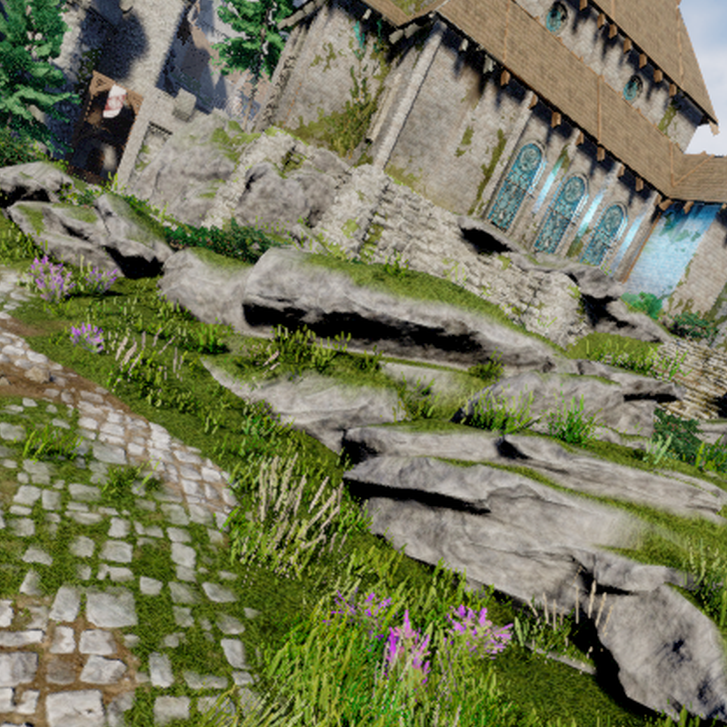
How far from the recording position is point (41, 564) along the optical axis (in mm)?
4636

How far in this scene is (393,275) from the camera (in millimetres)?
12598

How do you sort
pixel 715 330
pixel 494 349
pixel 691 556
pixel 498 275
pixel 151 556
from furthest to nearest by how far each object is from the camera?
1. pixel 715 330
2. pixel 498 275
3. pixel 494 349
4. pixel 691 556
5. pixel 151 556

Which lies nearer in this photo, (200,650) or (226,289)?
(200,650)

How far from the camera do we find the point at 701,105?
3079 centimetres

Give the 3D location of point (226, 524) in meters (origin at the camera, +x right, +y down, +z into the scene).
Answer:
(-1.58, 1.86, 6.37)

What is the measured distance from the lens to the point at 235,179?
2216 centimetres

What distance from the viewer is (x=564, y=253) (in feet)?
88.8

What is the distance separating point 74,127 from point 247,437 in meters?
47.0

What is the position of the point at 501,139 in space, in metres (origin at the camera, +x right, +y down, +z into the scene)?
(5.76, -9.33, 23.81)

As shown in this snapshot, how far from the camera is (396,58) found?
77.0ft

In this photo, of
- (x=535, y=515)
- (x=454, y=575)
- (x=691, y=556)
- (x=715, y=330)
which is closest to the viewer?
(x=691, y=556)

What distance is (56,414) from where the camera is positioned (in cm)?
730

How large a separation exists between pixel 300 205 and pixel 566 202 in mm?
12795

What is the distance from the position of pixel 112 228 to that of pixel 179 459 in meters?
8.59

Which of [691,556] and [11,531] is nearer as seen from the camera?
[11,531]

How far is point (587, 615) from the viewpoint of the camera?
6566 mm

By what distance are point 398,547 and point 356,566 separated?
3.87 ft

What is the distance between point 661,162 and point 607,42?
20.7ft

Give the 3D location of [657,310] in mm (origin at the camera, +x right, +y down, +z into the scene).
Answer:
(13866, -2429, 26796)

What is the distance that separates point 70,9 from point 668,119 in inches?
1736

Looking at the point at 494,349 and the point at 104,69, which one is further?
the point at 104,69

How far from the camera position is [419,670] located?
4.98 m
